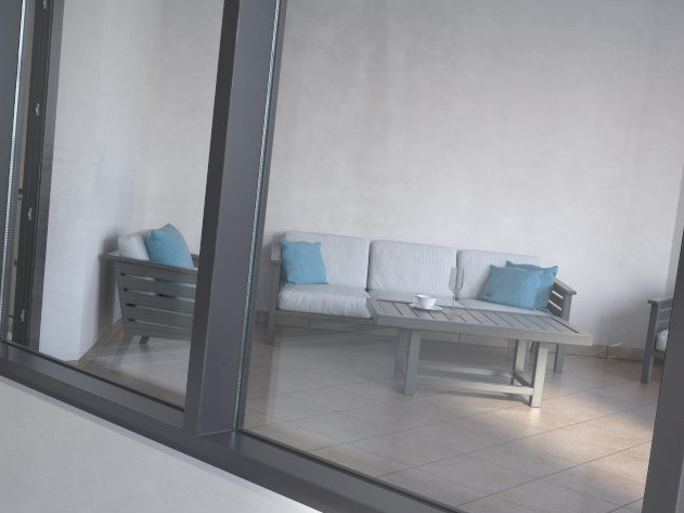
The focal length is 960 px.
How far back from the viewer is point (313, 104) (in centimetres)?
239

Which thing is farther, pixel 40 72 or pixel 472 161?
pixel 40 72

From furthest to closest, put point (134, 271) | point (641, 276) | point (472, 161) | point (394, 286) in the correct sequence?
point (134, 271)
point (394, 286)
point (472, 161)
point (641, 276)

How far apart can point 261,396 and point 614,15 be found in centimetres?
127

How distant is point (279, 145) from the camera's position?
2.46 meters

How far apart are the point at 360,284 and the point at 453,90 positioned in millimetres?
503

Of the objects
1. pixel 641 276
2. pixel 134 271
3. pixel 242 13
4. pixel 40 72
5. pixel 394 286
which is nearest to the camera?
pixel 641 276

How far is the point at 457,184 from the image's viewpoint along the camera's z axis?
2.11 m

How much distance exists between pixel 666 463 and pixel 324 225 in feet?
3.33

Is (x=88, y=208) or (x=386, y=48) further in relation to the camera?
(x=88, y=208)

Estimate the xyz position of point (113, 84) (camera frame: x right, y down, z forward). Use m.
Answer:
(-0.70, -0.53, 2.93)

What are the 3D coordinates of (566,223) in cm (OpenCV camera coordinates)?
(45, -6, 194)

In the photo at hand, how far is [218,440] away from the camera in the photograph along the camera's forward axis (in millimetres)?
2451

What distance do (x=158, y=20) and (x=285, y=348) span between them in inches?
41.7

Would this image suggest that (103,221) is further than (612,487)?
Yes

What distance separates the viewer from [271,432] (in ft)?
8.10

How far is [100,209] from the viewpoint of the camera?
2969mm

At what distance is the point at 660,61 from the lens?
71.5 inches

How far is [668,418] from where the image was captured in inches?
65.6

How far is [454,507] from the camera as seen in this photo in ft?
6.89

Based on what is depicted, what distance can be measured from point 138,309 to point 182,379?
0.28m

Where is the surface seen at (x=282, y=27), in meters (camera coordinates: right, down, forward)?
(-0.15, -0.58, 2.46)

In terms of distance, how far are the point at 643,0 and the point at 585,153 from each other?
30 cm
